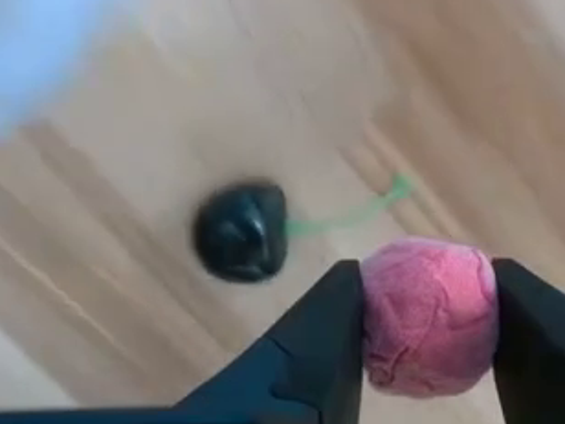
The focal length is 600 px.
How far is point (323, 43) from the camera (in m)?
0.150
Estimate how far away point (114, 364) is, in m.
0.171
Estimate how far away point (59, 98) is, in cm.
15.4
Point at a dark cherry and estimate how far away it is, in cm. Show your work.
Location: (239, 228)
Endpoints: (240, 184), (240, 281)
Size in the image = 281 − 184 = 97 px
True size ≈ 2.5 cm
Distance = focal length × true size / size in the image = 600 × 2.5 / 97 = 15.5 cm
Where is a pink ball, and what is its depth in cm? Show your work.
Location: (430, 290)
Endpoints: (428, 239), (432, 395)
Size in the image = √((432 − 428)² + (395 − 239)²) = 156 px
True size ≈ 2.4 cm
Distance = focal length × true size / size in the image = 600 × 2.4 / 156 = 9.2 cm
